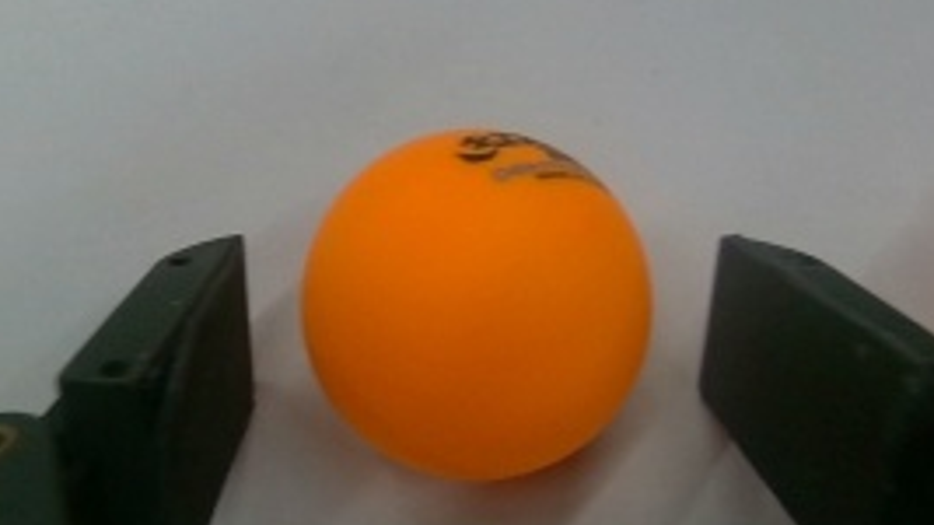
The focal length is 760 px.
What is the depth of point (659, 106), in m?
0.13
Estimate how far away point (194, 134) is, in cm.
12.7
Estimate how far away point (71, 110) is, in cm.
13.0
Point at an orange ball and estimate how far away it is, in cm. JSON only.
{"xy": [477, 274], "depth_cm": 7.5}
